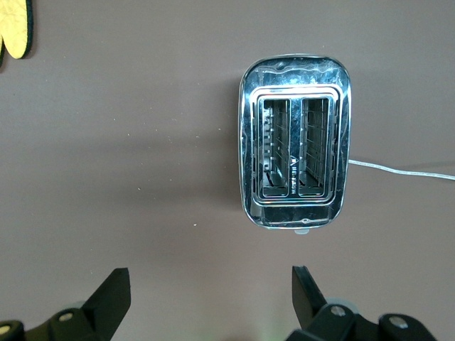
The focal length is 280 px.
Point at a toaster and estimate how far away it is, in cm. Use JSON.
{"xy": [295, 170], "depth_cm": 39.8}
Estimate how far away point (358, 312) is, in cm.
65.1
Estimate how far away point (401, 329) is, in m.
0.092
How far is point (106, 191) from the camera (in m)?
0.601
